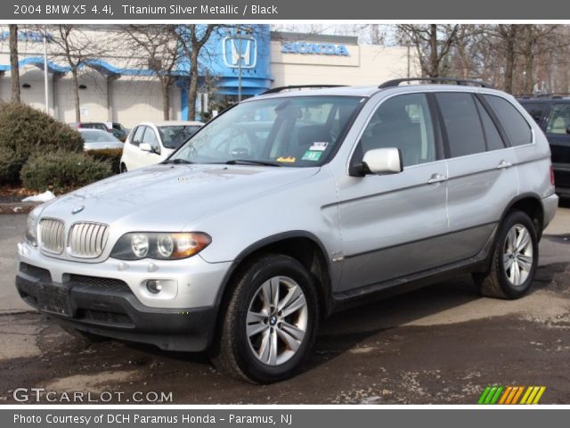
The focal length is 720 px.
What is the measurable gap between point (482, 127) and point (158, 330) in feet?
11.5

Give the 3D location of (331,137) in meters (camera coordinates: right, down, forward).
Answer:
(0.33, -0.54, 5.05)

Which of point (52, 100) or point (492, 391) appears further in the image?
point (52, 100)

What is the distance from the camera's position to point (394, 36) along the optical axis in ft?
69.1

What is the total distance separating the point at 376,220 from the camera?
16.4ft

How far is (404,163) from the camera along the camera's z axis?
17.5ft

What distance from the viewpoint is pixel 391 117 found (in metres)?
5.40

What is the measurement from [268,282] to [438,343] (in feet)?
5.36

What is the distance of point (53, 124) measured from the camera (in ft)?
50.8

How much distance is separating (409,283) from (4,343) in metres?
3.04

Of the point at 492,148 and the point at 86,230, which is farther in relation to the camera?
the point at 492,148

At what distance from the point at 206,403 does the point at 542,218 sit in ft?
13.0

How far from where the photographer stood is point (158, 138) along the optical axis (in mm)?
14141

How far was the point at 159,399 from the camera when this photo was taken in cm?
422

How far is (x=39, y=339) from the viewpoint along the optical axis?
5430 millimetres

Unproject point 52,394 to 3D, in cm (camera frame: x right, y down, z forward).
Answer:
(-141, 109, 432)

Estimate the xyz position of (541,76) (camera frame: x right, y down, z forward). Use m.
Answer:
(16.39, -8.81, 45.84)

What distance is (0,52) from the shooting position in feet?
144

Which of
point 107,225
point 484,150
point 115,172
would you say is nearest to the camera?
point 107,225

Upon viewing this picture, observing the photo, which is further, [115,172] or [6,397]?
[115,172]

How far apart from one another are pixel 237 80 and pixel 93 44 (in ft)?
35.8

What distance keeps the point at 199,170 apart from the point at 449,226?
78.1 inches

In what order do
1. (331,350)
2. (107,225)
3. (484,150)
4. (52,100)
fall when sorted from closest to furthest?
(107,225) → (331,350) → (484,150) → (52,100)
